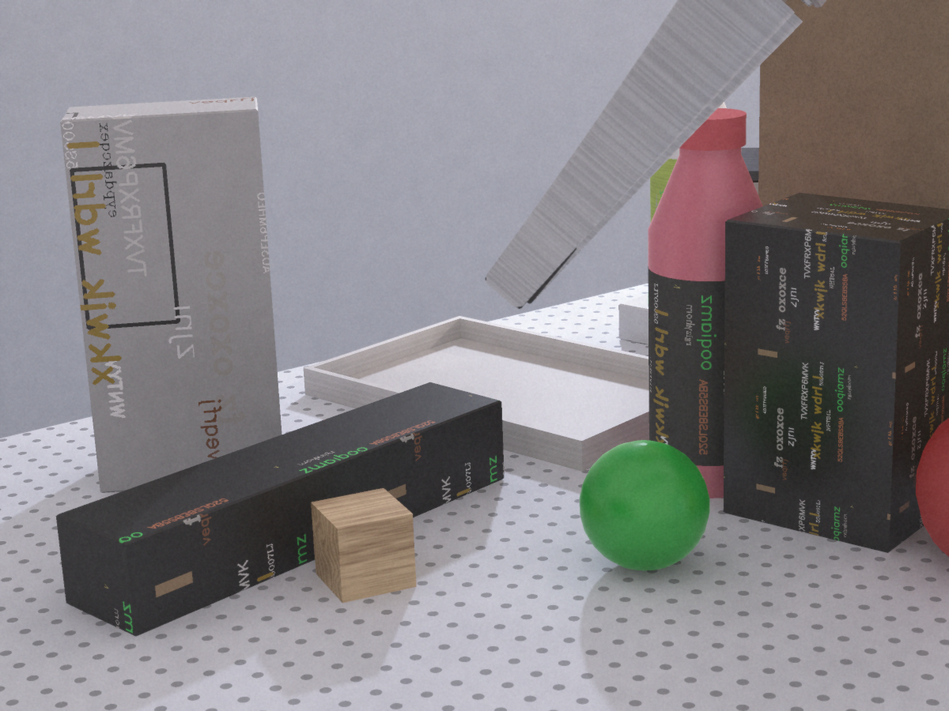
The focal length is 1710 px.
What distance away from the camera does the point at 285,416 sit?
0.870 meters

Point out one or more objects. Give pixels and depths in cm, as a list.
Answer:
- box [833, 363]: 67.6 cm

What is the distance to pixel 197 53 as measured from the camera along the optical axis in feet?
10.049

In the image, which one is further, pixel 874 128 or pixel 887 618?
pixel 874 128

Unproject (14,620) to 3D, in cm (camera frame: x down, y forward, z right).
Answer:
(10.1, 65.3, -17.5)

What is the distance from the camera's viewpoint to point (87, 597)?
652 mm

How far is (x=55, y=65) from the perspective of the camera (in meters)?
3.056

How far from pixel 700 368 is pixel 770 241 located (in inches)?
2.90

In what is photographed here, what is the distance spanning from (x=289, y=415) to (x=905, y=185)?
1.069 ft

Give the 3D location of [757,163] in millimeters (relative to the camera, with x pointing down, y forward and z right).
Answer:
(-100, 892, 147)

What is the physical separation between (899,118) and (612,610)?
0.260 metres

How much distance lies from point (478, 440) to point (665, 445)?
11.6cm

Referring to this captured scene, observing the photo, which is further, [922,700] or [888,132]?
[888,132]

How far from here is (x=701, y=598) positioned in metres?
0.650

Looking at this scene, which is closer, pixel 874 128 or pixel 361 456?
pixel 361 456

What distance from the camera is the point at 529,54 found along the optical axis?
3095 mm

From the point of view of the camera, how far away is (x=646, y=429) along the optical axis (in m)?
0.813

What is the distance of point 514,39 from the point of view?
3.085 meters
